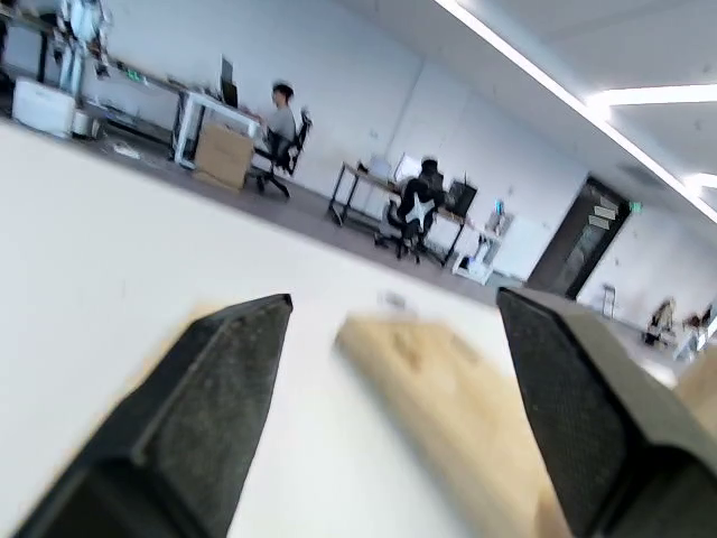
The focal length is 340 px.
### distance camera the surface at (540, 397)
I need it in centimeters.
Around 7.3 centimeters

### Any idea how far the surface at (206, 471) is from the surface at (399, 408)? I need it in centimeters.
Around 19.2 centimeters

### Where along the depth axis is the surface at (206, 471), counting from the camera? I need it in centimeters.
Around 5.8 centimeters

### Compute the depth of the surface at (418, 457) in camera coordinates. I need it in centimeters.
Around 21.2 centimeters

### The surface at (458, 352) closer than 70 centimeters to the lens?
Yes

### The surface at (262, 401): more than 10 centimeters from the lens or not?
No

